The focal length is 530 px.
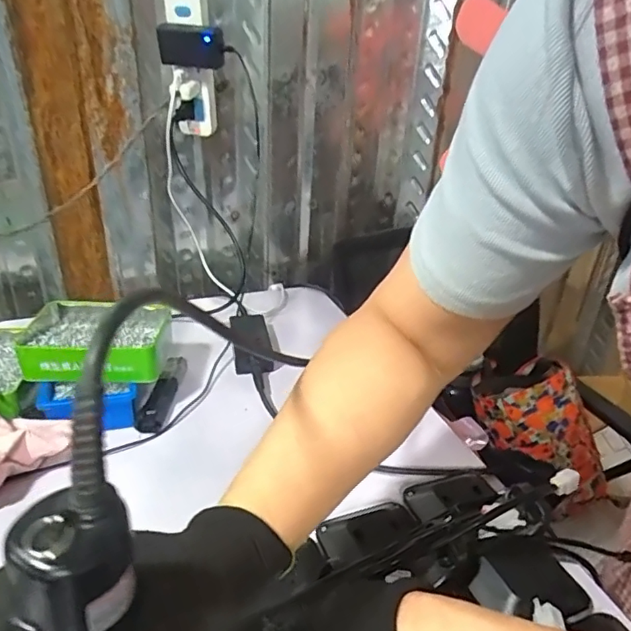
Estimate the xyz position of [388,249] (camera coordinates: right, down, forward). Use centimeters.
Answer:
(12.6, -11.3, 91.0)

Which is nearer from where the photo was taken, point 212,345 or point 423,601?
point 423,601

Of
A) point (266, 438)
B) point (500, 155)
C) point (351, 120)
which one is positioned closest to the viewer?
point (500, 155)

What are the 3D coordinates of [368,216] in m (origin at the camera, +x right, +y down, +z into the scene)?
(0.109, -0.203, 1.085)

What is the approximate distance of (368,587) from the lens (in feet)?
1.026

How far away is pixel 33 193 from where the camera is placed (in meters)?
0.807

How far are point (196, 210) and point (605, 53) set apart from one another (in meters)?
0.844

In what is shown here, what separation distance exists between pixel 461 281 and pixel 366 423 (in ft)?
0.344

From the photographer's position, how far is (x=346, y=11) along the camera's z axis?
85.6cm

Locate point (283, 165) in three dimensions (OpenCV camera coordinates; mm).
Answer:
(-55, -255, 910)

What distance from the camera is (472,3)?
0.702 m

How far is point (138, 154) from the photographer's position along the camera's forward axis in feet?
2.683

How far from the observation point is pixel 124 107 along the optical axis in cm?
78.7

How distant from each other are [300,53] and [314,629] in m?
0.807

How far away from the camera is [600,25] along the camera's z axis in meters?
0.213

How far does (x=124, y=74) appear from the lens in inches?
30.31

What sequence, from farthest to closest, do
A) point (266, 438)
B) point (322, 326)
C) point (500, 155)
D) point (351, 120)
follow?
1. point (351, 120)
2. point (322, 326)
3. point (266, 438)
4. point (500, 155)

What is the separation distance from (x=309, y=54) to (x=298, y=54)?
0.020m

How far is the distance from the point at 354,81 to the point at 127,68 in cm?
37.5

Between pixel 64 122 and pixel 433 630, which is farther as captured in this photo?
pixel 64 122

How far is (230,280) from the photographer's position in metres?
1.056

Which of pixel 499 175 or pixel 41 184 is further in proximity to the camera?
pixel 41 184

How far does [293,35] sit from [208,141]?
21.2 centimetres
